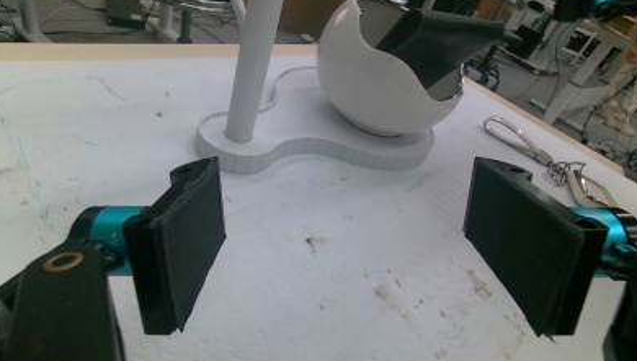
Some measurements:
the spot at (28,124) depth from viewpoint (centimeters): 22
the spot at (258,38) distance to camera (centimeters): 21
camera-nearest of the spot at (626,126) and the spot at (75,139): spot at (75,139)
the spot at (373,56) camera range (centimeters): 26
